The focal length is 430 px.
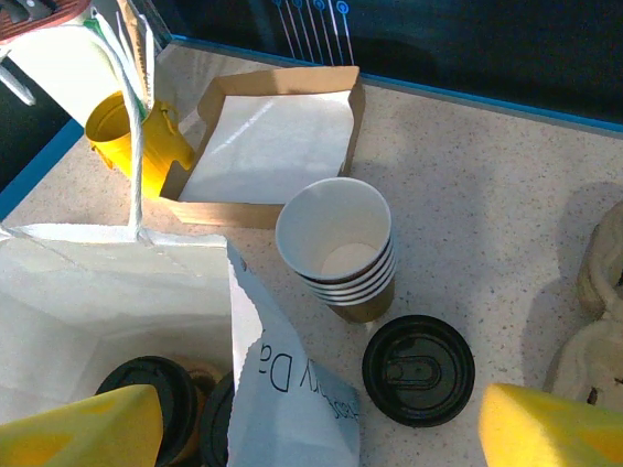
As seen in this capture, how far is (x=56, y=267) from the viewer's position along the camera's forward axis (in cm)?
25.9

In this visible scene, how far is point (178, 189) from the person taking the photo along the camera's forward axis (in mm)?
545

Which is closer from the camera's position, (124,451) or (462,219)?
(124,451)

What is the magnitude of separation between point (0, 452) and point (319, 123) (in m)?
0.525

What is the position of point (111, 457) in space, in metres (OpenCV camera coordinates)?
(-0.034, 0.039, 0.072)

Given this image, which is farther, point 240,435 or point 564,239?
point 564,239

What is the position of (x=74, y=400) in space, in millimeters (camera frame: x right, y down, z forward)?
(-189, 133, 338)

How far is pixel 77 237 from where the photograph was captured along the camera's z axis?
216mm

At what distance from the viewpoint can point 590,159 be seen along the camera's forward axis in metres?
0.451

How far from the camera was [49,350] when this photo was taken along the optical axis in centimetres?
31.5

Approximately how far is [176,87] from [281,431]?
650 millimetres

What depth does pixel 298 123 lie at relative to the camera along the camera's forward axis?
1.865 ft

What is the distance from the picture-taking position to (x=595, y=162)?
44.7cm

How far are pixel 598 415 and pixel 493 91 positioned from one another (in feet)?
1.754

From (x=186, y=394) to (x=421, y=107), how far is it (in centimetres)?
43.0

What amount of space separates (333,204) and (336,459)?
0.626 feet

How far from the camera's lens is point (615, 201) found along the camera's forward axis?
0.420 metres

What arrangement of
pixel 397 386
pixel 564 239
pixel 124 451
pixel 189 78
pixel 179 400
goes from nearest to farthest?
pixel 124 451
pixel 179 400
pixel 397 386
pixel 564 239
pixel 189 78

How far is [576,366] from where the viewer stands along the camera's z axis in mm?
285

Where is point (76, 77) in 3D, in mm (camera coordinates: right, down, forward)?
(-299, -198, 551)

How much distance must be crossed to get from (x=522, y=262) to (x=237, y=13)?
0.557 meters

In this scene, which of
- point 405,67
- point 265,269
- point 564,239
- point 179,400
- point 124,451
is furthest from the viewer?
point 405,67

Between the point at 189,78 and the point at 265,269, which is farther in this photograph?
the point at 189,78
